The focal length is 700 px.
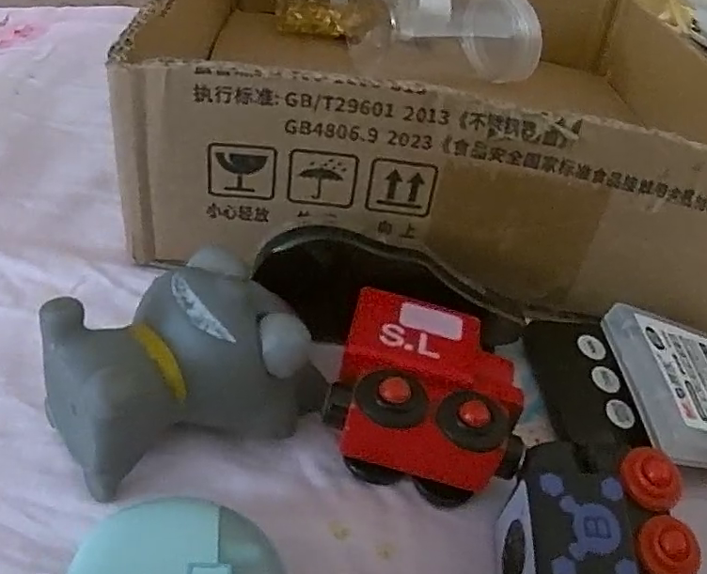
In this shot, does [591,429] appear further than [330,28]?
No

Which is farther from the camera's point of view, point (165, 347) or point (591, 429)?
point (591, 429)

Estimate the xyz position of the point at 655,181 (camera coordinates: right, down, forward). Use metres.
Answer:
(0.097, -0.036, 0.207)

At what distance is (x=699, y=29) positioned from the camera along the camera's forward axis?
662 mm

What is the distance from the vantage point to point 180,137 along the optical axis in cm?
19.7

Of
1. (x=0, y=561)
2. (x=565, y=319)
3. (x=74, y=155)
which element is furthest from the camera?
(x=74, y=155)

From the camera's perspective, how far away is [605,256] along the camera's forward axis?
0.226 m

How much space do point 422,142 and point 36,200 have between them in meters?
0.146

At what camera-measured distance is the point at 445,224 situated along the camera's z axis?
0.220 m

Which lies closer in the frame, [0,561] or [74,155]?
[0,561]

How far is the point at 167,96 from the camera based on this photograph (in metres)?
0.188

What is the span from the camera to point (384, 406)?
169mm

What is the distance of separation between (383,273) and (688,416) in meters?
0.101

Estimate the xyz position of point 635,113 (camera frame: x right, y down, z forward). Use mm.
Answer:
(170, -108, 387)

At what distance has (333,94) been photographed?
19.0 centimetres

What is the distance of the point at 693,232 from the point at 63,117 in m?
0.262

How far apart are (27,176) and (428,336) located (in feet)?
0.571

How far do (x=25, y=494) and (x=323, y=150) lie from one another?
127mm

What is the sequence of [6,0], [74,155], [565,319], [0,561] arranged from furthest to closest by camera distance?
[6,0] > [74,155] > [565,319] > [0,561]

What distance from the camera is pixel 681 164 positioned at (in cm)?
20.2

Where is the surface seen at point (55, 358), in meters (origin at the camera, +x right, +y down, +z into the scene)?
(-0.069, 0.016, 0.153)

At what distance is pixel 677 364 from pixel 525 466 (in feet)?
0.246

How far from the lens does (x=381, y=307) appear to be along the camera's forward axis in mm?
196
